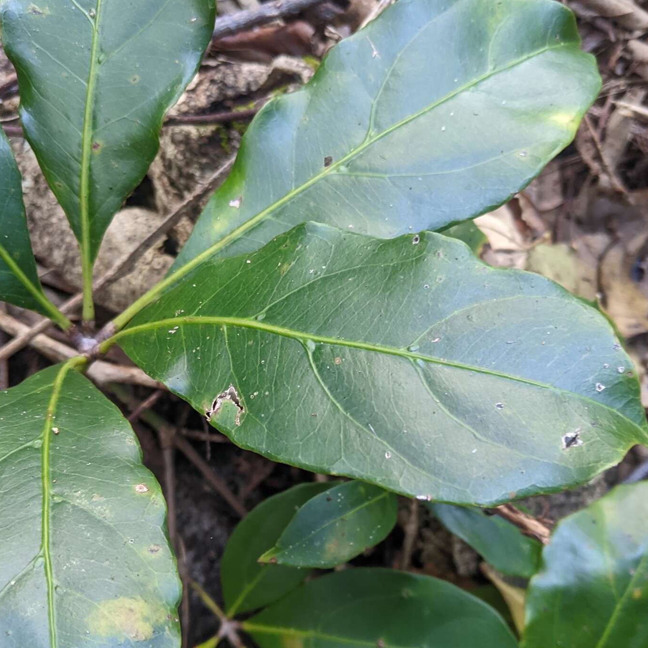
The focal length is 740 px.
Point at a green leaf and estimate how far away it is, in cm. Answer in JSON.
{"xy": [396, 367], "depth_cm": 20.8}
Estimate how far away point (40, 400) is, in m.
0.237
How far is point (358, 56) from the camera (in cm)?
26.7
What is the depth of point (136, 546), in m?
0.206
